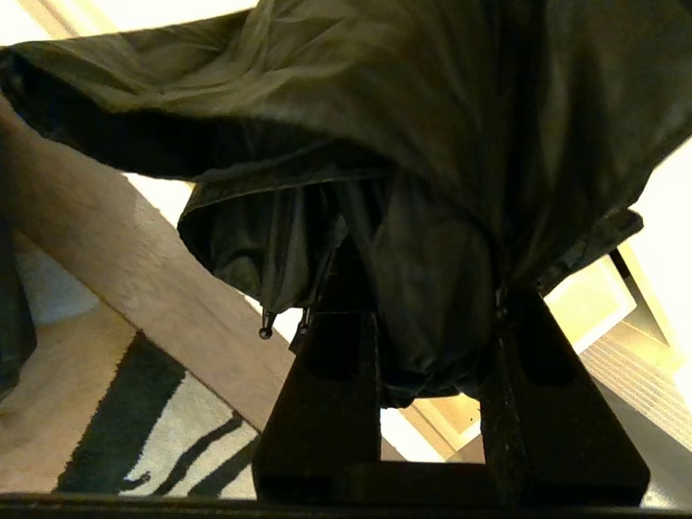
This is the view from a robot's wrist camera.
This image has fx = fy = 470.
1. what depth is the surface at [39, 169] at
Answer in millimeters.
About 612 millimeters.
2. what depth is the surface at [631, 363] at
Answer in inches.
About 15.3 inches.
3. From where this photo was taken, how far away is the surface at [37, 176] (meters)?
About 0.613 meters.
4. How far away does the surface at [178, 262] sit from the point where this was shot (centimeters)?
About 67.1 centimeters.
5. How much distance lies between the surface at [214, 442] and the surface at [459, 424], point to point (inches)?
About 18.7 inches.
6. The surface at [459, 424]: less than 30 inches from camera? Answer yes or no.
Yes.
